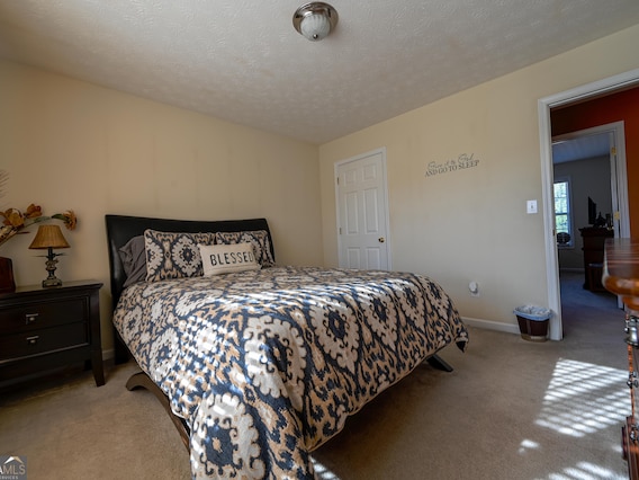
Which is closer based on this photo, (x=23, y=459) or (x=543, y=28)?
(x=23, y=459)

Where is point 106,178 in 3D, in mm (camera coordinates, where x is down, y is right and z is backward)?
(-552, -1923, -2560)

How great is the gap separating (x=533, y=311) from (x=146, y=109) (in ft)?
13.5

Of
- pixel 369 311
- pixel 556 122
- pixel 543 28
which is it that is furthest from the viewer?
pixel 556 122

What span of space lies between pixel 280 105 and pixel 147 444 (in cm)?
301

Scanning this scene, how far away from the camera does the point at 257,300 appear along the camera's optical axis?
4.13ft

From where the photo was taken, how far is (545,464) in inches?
47.1

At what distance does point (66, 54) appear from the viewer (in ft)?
6.94

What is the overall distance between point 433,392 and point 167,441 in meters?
1.50

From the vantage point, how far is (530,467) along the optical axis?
1.19 meters

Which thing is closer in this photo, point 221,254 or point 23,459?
point 23,459

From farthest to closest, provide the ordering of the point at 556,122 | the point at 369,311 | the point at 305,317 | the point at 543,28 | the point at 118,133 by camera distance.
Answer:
the point at 556,122 > the point at 118,133 > the point at 543,28 > the point at 369,311 > the point at 305,317

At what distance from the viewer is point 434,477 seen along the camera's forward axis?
115cm

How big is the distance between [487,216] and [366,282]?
1.92m

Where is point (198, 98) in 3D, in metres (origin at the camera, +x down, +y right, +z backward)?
(-1.41, -1.21, -2.86)

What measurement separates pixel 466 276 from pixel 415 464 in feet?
7.52

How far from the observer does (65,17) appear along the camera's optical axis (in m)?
1.77

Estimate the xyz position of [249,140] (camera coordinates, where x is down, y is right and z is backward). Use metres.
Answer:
(-1.25, -0.89, -3.61)

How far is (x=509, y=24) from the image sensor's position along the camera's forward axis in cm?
206

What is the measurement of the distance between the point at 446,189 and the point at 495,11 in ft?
5.31

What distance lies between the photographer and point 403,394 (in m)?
1.78

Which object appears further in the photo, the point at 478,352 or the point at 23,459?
the point at 478,352

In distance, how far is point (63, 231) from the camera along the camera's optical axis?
7.69ft
